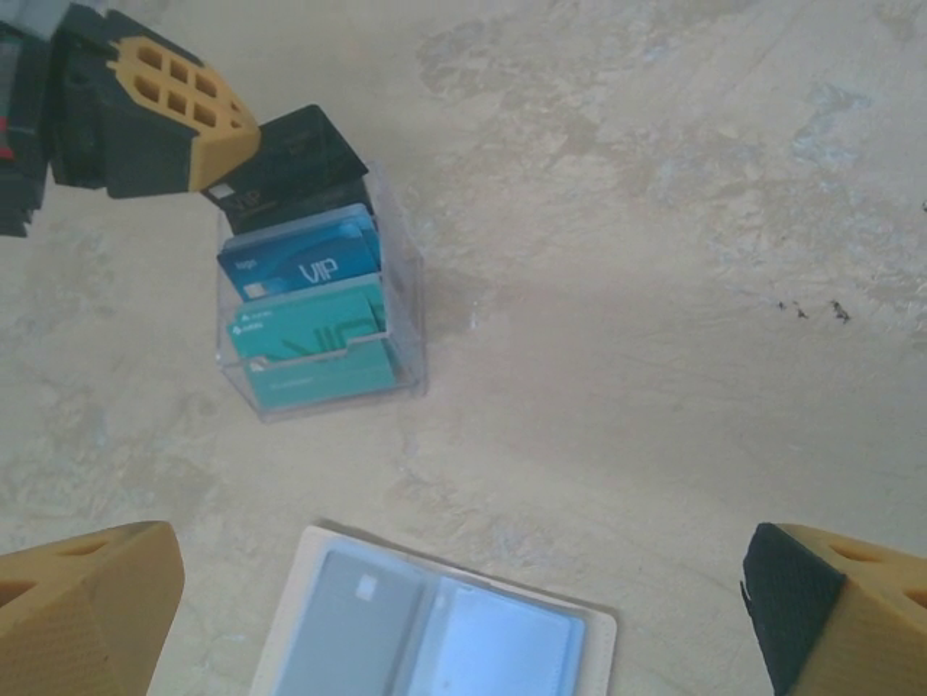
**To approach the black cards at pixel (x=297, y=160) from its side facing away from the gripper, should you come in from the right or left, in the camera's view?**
left

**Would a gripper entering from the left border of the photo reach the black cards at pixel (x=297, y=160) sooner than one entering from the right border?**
yes

